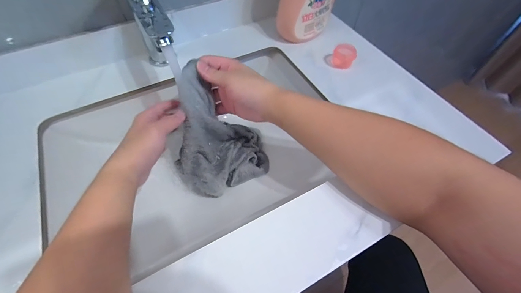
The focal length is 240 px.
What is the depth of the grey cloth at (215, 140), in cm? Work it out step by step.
Endpoints: (181, 71), (267, 173)
Real span ≈ 21.9 cm
Span in the image = sqrt((267 - 181)^2 + (173 - 71)^2) = 133 px
Distance from the camera = focal length * real span / span in the image = 240 * 21.9 / 133 = 39.5 cm
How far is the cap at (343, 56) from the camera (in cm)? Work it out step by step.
Endpoints: (331, 56), (356, 56)
Real span ≈ 4.8 cm
Span in the image = 356 - 331 = 25 px
Distance from the camera = focal length * real span / span in the image = 240 * 4.8 / 25 = 46.1 cm
